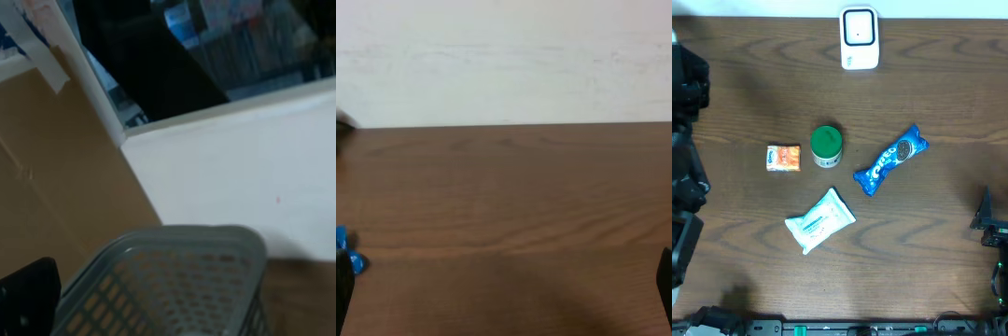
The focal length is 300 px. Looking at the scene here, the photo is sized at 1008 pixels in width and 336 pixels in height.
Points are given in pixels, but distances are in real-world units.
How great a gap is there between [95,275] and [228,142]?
339 mm

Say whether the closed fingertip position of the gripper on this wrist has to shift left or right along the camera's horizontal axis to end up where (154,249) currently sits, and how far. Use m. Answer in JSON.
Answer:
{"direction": "left", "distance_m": 0.031}

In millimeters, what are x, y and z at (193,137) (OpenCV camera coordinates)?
(55, -63, 630)

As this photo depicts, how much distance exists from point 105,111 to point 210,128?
263 mm

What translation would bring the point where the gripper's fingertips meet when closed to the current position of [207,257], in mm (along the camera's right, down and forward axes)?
(51, 100, 357)

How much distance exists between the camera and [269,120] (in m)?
0.523

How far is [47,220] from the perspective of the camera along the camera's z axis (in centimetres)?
59.0

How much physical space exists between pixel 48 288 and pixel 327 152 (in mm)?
509

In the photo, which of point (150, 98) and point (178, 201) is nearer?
point (150, 98)

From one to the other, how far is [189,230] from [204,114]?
258 millimetres

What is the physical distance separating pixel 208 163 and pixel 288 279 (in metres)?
0.303

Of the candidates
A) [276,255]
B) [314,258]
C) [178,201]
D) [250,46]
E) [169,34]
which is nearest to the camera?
[250,46]

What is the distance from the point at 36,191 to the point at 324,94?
52.5cm

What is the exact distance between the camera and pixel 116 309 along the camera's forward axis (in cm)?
52.4

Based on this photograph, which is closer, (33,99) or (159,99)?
(33,99)

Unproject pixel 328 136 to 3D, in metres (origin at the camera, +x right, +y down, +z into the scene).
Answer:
(0.269, -0.052, 0.480)

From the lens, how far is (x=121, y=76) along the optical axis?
0.674 meters

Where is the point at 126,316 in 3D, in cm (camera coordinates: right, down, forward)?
(-7.1, 25.9, 53.6)

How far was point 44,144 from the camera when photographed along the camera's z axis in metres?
0.596

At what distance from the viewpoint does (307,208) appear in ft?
1.892

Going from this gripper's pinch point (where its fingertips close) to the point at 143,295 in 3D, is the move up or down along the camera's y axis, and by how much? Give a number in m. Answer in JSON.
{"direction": "down", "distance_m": 0.196}

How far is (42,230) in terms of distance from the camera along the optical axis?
581mm

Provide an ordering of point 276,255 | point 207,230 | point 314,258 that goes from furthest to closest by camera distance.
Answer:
point 276,255, point 314,258, point 207,230

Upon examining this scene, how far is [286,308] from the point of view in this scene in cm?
56.9

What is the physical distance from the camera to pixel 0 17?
0.555 metres

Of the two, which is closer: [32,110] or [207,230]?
[207,230]

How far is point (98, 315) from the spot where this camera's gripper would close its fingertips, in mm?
470
